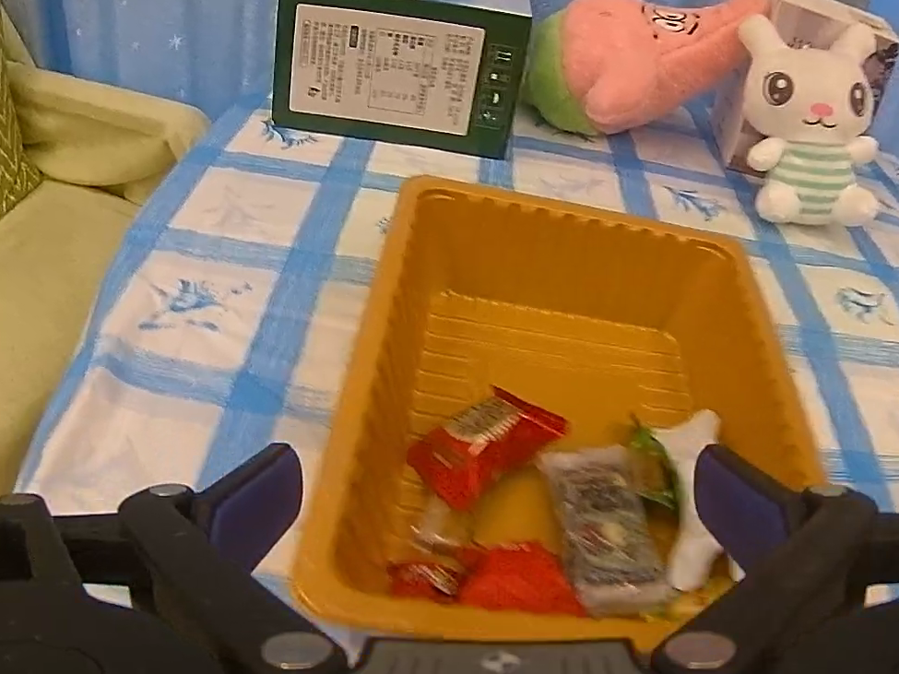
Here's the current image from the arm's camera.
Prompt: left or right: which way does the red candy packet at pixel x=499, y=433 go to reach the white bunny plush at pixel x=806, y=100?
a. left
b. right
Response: b

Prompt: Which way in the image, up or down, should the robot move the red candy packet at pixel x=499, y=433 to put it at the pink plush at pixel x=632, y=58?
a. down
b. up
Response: b

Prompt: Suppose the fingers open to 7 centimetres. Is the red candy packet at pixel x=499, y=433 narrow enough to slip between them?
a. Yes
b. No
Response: a

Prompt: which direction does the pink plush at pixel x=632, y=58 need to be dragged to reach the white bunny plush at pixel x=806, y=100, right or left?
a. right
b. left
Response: a

